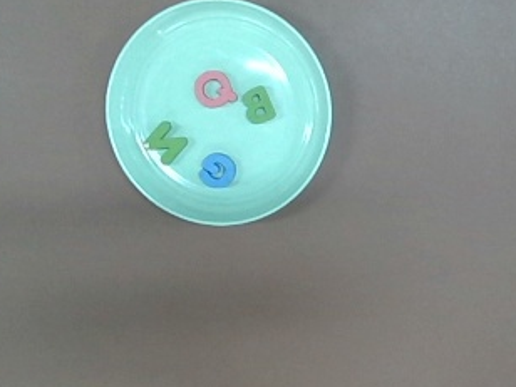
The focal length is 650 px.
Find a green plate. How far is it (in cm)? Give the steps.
Pixel: (216, 89)
Edges: (138, 30), (299, 192)
Apparent span = sqrt((299 - 138)^2 + (192 - 30)^2) = 228 px
True span: about 19.7 cm
Distance = focal length * true span / apparent span = 650 * 19.7 / 228 = 56.2 cm
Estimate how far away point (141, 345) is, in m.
0.633
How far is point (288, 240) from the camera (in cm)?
61.3
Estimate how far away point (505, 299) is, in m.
0.620
